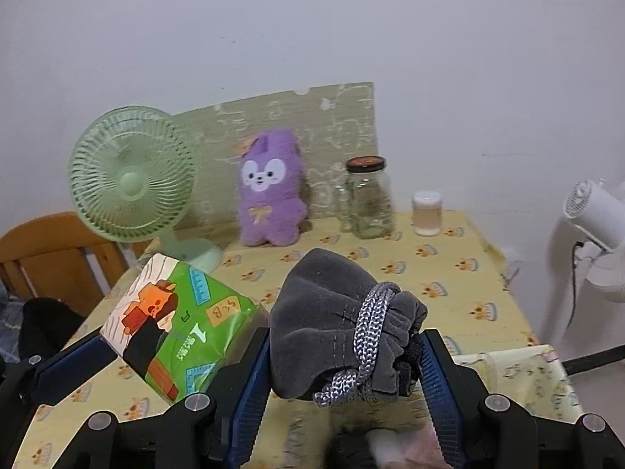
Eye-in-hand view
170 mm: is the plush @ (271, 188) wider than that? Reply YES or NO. NO.
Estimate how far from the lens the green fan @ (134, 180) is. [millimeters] 412 mm.
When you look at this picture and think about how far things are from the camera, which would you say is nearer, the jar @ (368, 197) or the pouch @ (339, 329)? The pouch.
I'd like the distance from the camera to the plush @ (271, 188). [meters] 0.606 m.
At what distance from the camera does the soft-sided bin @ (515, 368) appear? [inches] 9.0 in.
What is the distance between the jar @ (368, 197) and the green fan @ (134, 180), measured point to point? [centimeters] 38.8 cm.
